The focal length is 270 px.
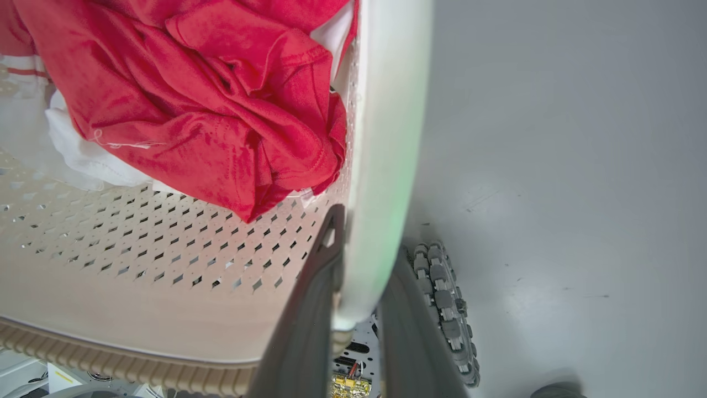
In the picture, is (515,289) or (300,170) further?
(515,289)

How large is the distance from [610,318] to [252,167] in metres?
0.647

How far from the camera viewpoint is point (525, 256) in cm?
44.8

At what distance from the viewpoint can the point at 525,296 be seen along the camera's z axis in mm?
479

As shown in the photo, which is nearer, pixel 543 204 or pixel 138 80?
pixel 138 80

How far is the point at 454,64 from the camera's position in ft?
1.171

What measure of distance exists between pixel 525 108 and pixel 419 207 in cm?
20.5

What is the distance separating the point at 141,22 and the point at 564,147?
1.572 ft

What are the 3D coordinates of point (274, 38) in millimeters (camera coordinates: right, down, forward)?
(-48, -99, 170)

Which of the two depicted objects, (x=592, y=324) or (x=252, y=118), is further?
(x=592, y=324)

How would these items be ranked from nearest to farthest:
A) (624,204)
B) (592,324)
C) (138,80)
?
(138,80)
(624,204)
(592,324)

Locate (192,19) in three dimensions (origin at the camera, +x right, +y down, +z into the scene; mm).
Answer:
(-96, -107, 161)

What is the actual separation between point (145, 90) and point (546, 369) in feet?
2.557

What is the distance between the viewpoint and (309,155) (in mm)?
196

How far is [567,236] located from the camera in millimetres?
421

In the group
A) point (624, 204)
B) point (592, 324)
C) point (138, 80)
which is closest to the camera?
point (138, 80)

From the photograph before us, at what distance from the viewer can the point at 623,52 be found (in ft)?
1.048

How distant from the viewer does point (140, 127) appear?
0.173 meters

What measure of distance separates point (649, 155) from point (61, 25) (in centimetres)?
62.3

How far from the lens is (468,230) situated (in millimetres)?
448

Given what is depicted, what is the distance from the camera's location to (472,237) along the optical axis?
0.453 meters

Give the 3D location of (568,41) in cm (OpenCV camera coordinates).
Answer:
(26.9, -19.0, 32.5)

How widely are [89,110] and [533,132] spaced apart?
1.541 feet
